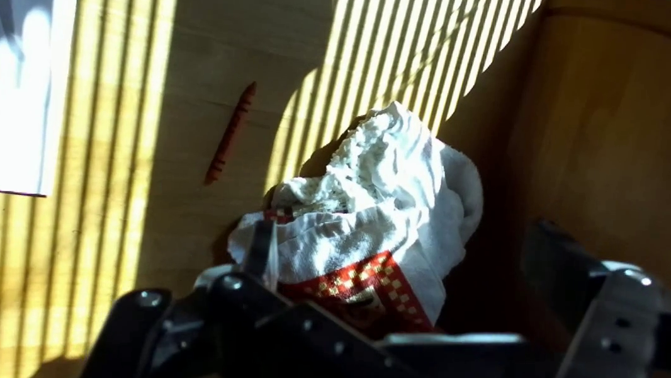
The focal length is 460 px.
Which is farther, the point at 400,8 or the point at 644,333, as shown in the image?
the point at 400,8

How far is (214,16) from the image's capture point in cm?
34.1

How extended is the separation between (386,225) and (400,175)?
0.155 ft

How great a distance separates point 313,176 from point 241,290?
309 mm

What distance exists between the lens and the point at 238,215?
39.3 cm

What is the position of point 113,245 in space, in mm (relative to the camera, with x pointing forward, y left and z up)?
(351, 172, -44)

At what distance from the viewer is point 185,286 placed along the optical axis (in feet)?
1.275

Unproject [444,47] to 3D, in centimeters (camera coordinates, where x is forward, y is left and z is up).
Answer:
(44.7, -10.4, 13.6)

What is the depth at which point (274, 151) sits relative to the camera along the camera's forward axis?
1.291 ft

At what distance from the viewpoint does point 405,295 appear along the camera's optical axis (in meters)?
0.391

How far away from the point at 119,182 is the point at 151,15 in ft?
0.407

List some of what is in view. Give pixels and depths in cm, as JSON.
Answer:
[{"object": "red crayon", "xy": [230, 131], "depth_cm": 36.7}, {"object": "curved wooden side panel", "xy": [628, 118], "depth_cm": 42.1}]

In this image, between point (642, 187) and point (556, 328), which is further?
point (556, 328)

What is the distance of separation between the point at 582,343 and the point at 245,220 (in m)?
0.315

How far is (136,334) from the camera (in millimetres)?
94

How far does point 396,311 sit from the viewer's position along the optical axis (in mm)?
396

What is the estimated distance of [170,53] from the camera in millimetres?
333

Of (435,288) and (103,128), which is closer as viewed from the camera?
(103,128)
